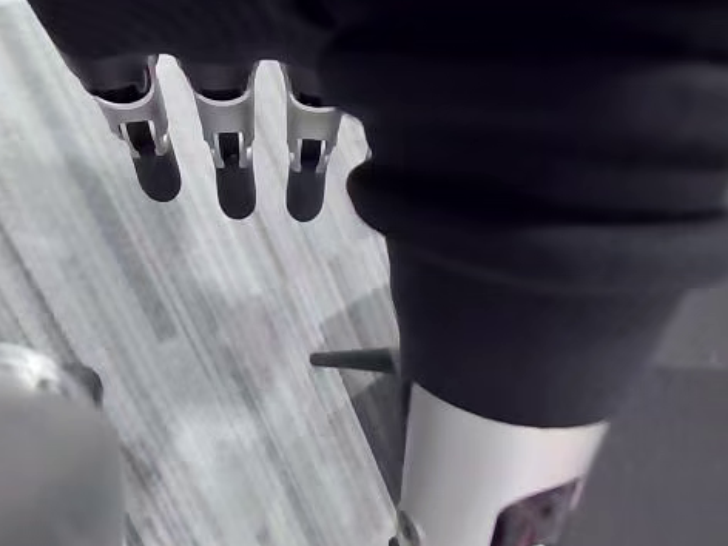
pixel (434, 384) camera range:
71 millimetres
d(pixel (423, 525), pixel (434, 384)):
30 millimetres
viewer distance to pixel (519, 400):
64 millimetres
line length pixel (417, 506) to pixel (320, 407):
719 millimetres
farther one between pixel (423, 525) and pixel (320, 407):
pixel (320, 407)
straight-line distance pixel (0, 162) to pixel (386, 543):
844 millimetres
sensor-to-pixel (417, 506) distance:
83 millimetres
